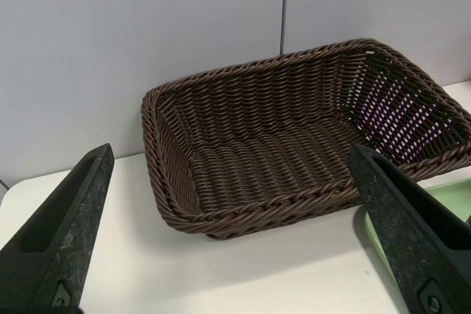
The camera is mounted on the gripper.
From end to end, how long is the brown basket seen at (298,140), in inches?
Somewhere around 11.8 inches.
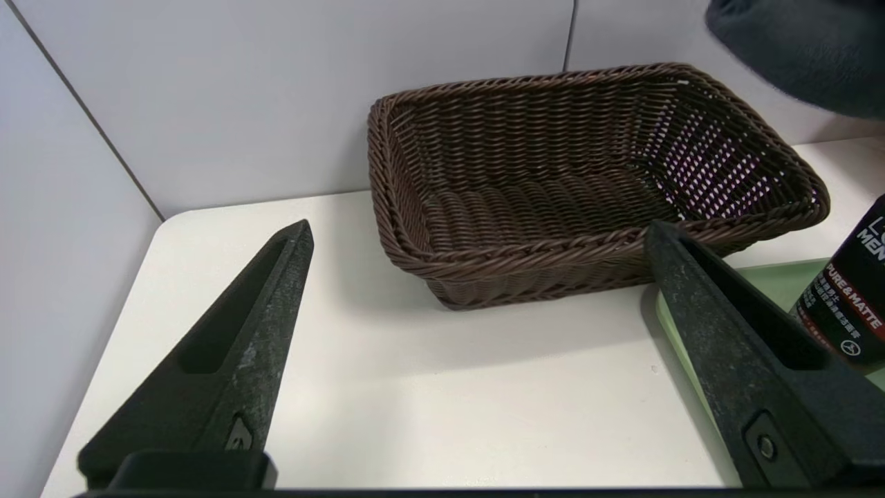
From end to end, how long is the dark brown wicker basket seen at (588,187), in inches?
Somewhere around 11.8 inches.
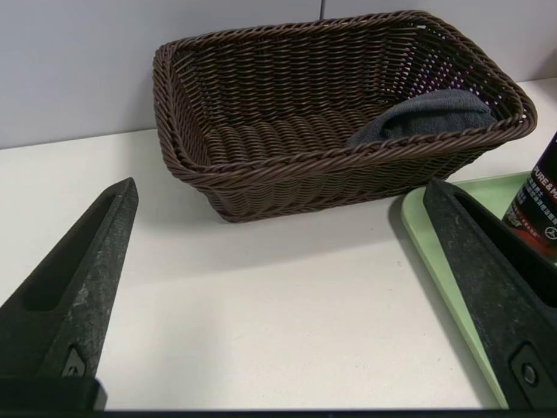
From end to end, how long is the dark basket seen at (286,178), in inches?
Somewhere around 11.7 inches.
